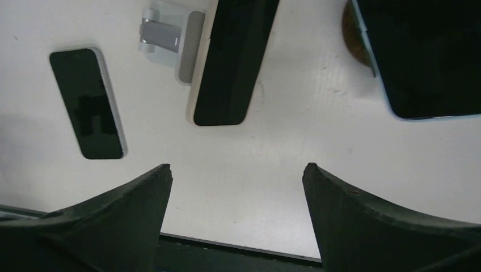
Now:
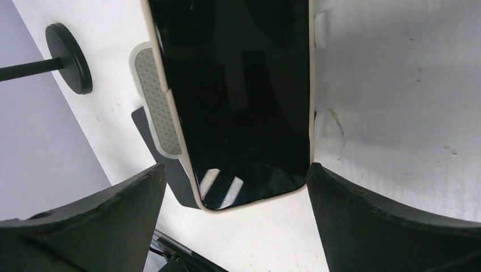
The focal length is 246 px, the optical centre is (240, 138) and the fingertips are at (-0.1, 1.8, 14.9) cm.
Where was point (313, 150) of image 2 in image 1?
[251, 101]
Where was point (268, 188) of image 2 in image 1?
[225, 119]
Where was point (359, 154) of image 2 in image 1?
[268, 108]
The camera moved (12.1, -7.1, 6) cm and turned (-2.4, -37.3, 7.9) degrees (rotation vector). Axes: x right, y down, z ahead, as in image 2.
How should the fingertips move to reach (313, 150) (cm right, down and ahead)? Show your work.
In image 1: (251, 101)
Lens distortion: small
With the camera's turn undone = (251, 101) rotated by (2.4, 37.3, -7.9) degrees = (437, 62)
Parallax in x = 437 - 313 = 124 px
Pixels from centre = 437 - 240 = 197 px
Depth = (focal length * move right - pixels from centre * move ahead) / parallax = (246 * 12.1 - 197 * 6) / 124 = (2976.6 - 1182) / 124 = 1794.6 / 124 = 14.5 cm
Right of the camera = (x - centre x) * depth / focal length = (313 - 240) * 14.5 / 246 = 4.3 cm
Down from the camera = (y - centre y) * depth / focal length = (150 - 138) * 14.5 / 246 = 0.7 cm
Offset = (right, down, depth) - fingertips = (4.3, 0.7, 14.5) - (-0.1, 1.8, 14.9) = (4.4, -1.1, -0.4) cm
Between the fingers? maybe
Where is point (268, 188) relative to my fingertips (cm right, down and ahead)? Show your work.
In image 1: (225, 119)
Lens distortion: small
With the camera's turn undone = (225, 119) rotated by (2.4, 37.3, -7.9) degrees = (400, 93)
Parallax in x = 400 - 268 = 132 px
Pixels from centre = 400 - 240 = 160 px
Depth = (focal length * move right - pixels from centre * move ahead) / parallax = (246 * 12.1 - 160 * 6) / 132 = (2976.6 - 960) / 132 = 2016.6 / 132 = 15.3 cm
Right of the camera = (x - centre x) * depth / focal length = (268 - 240) * 15.3 / 246 = 1.7 cm
Down from the camera = (y - centre y) * depth / focal length = (188 - 138) * 15.3 / 246 = 3.1 cm
Offset = (right, down, depth) - fingertips = (1.7, 3.1, 15.3) - (-0.1, 1.8, 14.9) = (1.8, 1.3, 0.4) cm
Between the fingers? maybe
